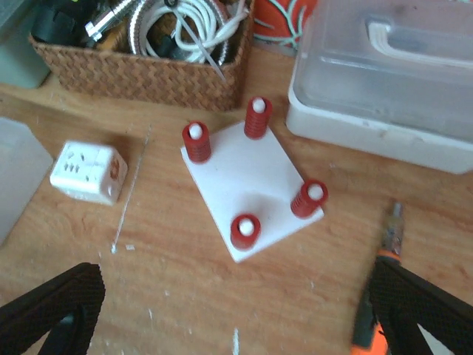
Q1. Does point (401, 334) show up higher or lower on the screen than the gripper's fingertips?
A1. lower

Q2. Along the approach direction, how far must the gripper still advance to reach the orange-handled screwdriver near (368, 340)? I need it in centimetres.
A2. about 10.5 cm

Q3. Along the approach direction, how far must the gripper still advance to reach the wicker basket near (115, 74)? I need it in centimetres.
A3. about 30.7 cm

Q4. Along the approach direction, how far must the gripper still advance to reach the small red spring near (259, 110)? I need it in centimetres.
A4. about 26.0 cm

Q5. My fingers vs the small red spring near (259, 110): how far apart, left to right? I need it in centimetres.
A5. 2.3 cm to the right

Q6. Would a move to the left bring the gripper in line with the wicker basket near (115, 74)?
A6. yes

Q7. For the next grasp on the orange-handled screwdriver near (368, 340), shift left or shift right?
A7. right

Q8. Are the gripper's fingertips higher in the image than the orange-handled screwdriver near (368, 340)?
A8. yes

